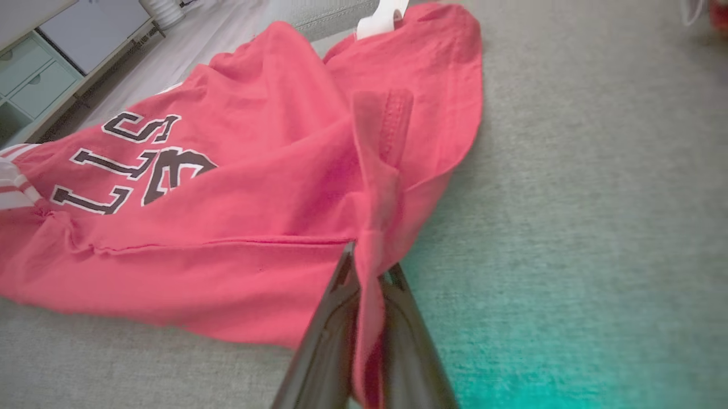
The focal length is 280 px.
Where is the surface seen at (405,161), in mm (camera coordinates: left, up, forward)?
(-18, 28, 120)

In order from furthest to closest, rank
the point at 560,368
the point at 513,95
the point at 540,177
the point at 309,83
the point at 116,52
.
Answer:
1. the point at 116,52
2. the point at 309,83
3. the point at 513,95
4. the point at 540,177
5. the point at 560,368

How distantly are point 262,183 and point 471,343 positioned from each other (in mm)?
99

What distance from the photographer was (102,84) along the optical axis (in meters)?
2.088

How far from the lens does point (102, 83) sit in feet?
6.846

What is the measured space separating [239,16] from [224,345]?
2537 millimetres

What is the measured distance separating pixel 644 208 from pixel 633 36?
0.110 meters

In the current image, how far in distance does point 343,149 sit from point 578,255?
8.8 cm

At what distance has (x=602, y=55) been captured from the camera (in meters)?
0.131

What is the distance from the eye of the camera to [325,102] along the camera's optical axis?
5.67 inches

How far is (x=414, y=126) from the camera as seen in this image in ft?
0.428

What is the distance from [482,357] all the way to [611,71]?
141 millimetres

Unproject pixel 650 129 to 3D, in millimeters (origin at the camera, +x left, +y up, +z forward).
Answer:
(-110, 37, 102)

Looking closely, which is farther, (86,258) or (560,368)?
(86,258)

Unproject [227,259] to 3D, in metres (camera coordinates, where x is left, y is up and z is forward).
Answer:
(0.056, -0.013, 0.115)

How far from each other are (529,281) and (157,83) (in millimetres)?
2211

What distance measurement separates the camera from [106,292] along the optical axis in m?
0.127

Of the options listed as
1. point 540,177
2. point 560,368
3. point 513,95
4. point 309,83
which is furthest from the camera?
point 309,83

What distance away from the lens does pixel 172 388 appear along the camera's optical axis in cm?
10.6

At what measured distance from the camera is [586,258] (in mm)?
86

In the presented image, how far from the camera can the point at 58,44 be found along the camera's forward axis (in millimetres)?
1559

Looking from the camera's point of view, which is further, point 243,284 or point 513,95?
point 513,95

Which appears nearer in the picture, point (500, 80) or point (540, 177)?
point (540, 177)
